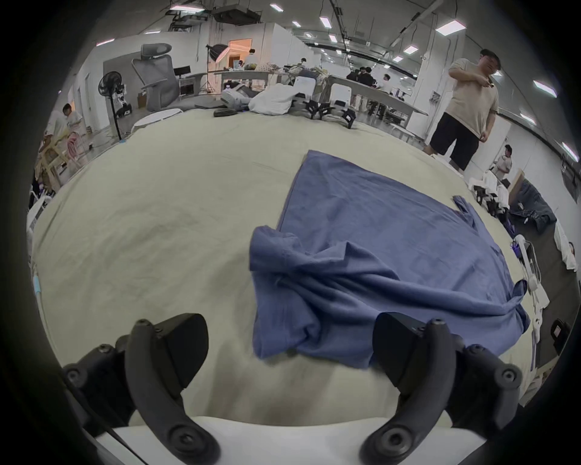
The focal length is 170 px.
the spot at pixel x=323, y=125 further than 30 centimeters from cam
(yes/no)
Yes.
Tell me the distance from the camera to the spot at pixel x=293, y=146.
34.0 centimeters.
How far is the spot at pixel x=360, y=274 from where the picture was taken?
12.4 centimeters.
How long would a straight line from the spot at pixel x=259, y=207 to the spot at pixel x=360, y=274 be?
13.3 centimeters.
